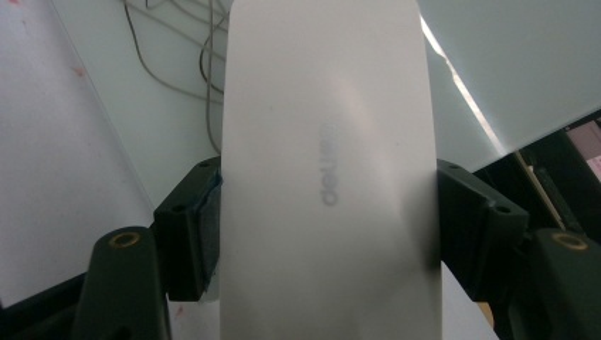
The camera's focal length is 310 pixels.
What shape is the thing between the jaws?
It looks like a long rectangle with rounded corners.

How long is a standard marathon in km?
about 42.2 km

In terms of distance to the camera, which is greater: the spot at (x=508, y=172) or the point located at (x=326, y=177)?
the spot at (x=508, y=172)

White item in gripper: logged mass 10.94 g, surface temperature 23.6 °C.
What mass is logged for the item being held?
10.94 g

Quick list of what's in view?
white object with logo, black gripper jaws, thin cables, pale tabletop

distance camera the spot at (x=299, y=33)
approximately 3.8 in

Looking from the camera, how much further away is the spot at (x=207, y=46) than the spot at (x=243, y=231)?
approximately 2.1 in

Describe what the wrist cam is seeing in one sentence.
A black two-sided gripper is around a smooth white object with a faint grey logo, above a pale surface with thin cables on it.

